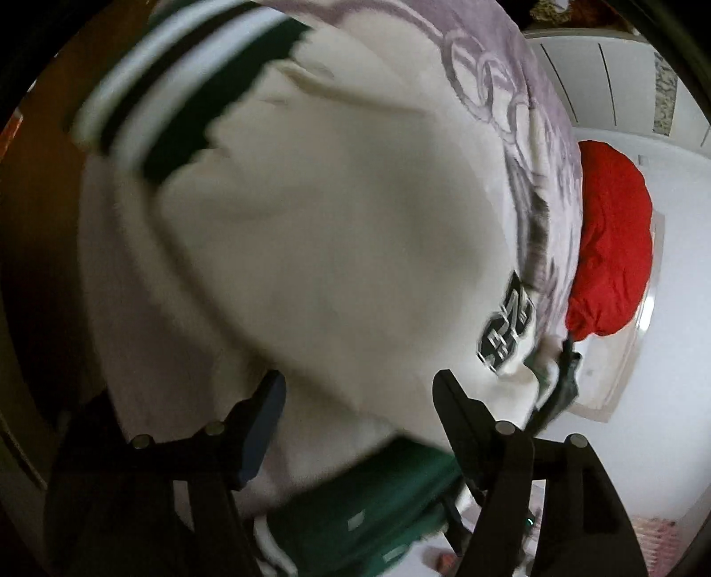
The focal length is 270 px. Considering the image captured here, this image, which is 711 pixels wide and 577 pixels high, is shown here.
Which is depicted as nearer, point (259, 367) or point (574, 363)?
point (259, 367)

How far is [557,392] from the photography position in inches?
21.36

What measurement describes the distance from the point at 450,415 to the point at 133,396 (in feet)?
0.463

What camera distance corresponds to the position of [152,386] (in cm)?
9.6

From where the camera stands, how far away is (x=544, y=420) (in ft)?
1.925

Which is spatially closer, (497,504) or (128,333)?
(497,504)

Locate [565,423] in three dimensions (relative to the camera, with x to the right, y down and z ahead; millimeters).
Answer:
(1313, 764, 1235)

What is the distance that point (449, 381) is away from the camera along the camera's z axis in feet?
0.345

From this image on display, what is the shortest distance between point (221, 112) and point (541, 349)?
0.662 metres

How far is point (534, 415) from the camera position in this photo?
0.594m

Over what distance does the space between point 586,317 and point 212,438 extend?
1222 millimetres

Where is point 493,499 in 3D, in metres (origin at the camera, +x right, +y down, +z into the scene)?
(0.032, 0.047, 0.047)

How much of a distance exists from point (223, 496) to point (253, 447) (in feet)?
0.086

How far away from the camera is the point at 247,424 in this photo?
7.8cm

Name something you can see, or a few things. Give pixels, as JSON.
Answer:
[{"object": "cream sleeve", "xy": [333, 244]}, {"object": "pale purple flowered cover", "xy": [502, 58]}]

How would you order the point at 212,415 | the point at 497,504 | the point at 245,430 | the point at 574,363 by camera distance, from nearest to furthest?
the point at 497,504
the point at 245,430
the point at 212,415
the point at 574,363

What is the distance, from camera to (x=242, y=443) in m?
0.069

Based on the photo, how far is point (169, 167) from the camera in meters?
0.084
